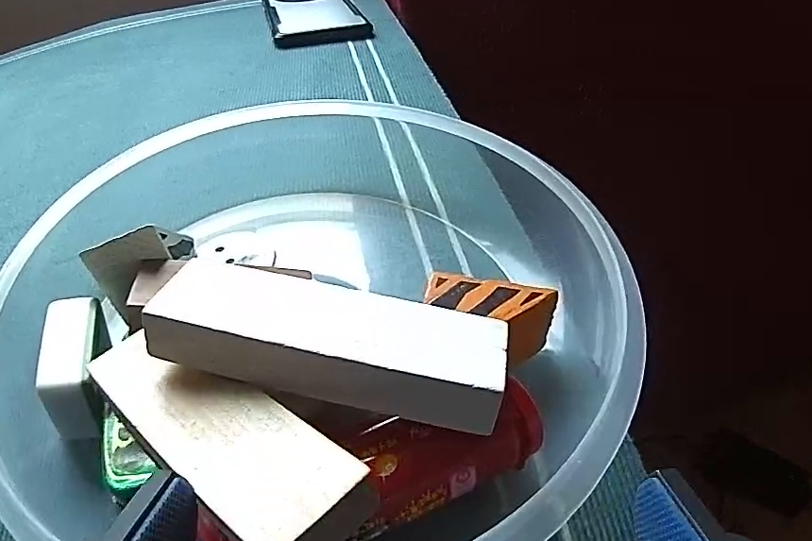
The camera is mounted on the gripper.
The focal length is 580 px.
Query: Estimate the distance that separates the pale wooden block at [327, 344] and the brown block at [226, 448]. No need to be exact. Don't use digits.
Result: three centimetres
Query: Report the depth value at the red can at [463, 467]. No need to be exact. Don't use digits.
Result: fourteen centimetres
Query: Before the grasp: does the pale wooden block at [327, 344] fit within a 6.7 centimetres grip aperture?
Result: yes
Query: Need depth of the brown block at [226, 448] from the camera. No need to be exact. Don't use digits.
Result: twelve centimetres
